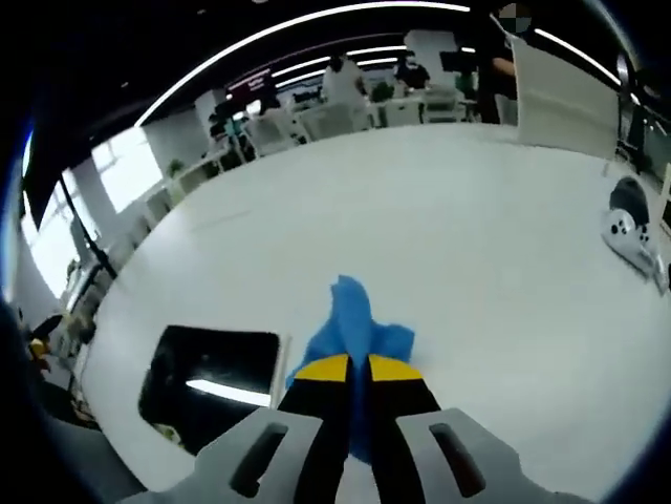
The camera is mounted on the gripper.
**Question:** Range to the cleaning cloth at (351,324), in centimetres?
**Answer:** Somewhere near 12.1 centimetres.

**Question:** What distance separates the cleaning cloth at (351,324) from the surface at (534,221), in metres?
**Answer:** About 0.320 metres apart.

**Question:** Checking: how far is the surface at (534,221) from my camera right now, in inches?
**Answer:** That's 9.6 inches.

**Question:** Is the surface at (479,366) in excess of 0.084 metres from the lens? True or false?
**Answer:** True.

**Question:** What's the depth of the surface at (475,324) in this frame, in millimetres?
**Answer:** I'd say 170 millimetres.

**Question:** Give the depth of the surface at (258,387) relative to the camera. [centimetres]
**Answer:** That's 16.4 centimetres.

